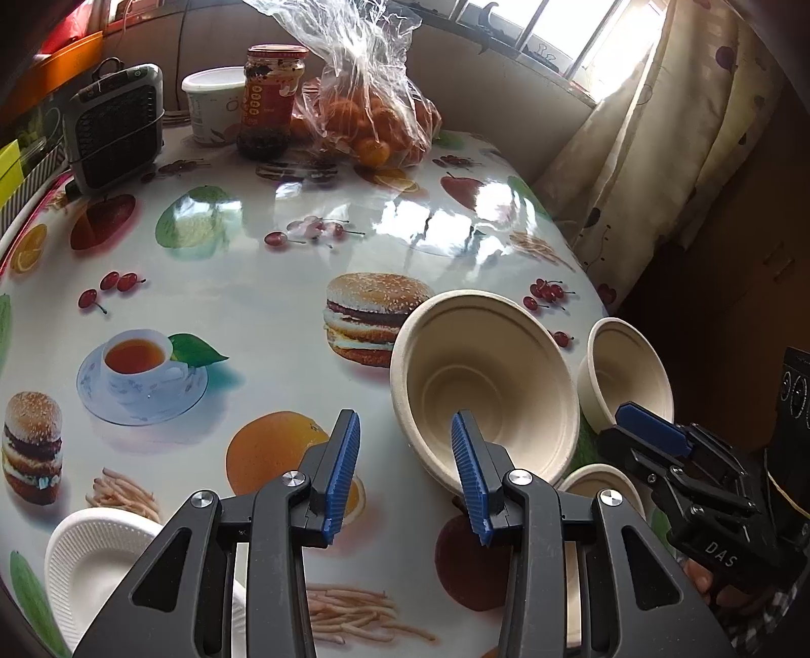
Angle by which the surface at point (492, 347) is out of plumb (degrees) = 31
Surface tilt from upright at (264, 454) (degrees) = 90
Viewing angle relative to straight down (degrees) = 37
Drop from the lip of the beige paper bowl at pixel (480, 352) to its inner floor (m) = 0.047
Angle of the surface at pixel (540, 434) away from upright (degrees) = 23
